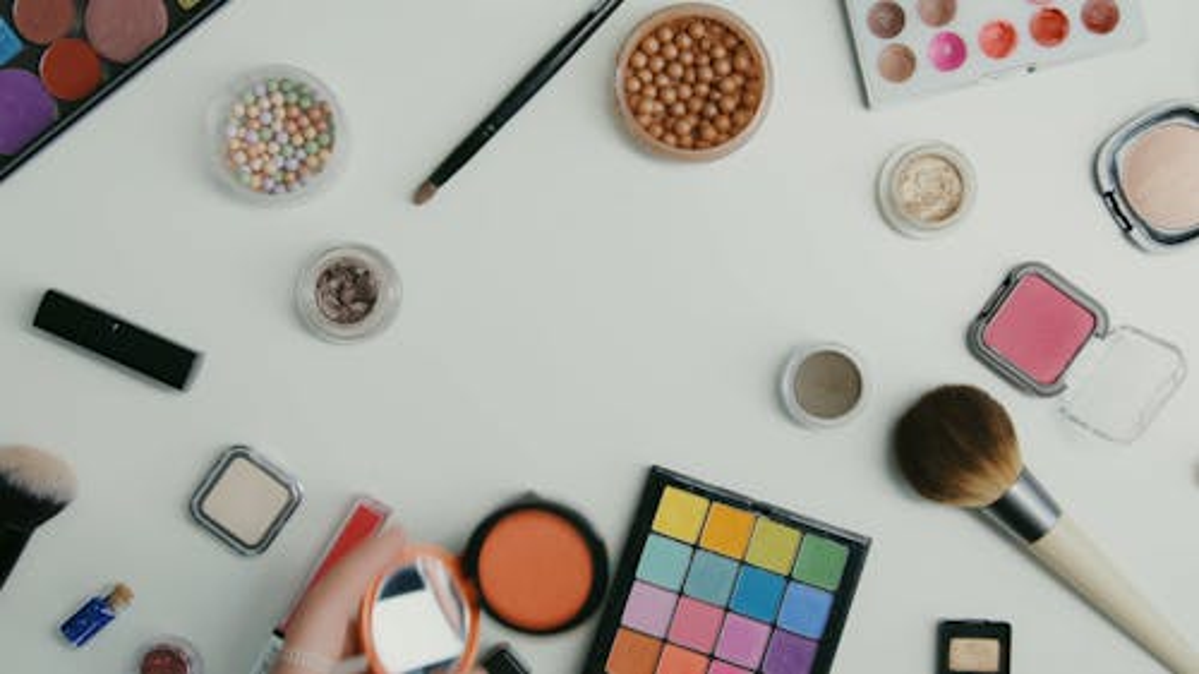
1. How broad is the square compact with white powder @ <245, 500>? Measure in millimetres.
41 millimetres wide.
2. Estimate the distance between the camera and the square compact with white powder @ <245, 500>. Measure in millimetres.
796 millimetres, roughly.
3. Does the pink eyeshadow square @ <1039, 329> stretch wider than 46 millimetres? Reply YES or NO.
NO
4. 90 millimetres wide hole, the clear compact lid @ <1123, 382> pass or not
Reply YES or NO.
YES
